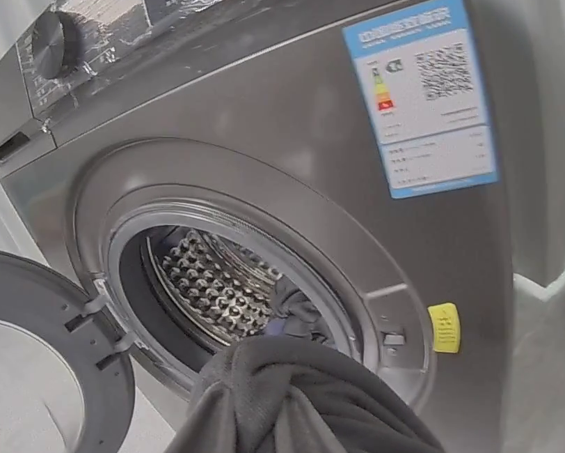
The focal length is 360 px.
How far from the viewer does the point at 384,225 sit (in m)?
0.25

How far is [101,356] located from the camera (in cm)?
47.1

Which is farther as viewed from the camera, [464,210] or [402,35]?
[464,210]

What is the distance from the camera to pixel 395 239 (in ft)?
0.82

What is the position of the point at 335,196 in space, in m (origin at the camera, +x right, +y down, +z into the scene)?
(0.037, -0.020, 0.251)

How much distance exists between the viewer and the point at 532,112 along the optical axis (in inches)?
24.58

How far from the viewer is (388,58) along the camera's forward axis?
0.612ft

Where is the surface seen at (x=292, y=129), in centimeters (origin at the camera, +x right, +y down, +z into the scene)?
(0.7, -6.3, 23.3)

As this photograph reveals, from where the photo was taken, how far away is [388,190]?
0.23 metres

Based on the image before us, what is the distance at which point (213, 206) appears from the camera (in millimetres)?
310

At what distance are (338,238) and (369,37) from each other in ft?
0.48

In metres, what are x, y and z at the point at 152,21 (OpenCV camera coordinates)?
(-0.087, -0.139, 0.211)

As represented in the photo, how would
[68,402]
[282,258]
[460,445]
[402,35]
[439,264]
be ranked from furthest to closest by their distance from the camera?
[68,402] → [460,445] → [282,258] → [439,264] → [402,35]

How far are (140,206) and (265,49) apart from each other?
0.700 feet

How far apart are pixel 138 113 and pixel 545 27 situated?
0.73m

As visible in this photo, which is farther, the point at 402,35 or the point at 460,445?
the point at 460,445

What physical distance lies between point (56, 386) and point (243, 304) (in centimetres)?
35.3

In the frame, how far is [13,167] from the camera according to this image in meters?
0.39

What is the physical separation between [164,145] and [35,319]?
32.5 cm

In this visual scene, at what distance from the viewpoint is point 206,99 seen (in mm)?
240

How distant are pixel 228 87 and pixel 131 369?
475mm

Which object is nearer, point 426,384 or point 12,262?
point 426,384

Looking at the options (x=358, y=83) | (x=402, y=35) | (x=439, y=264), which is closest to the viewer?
(x=402, y=35)
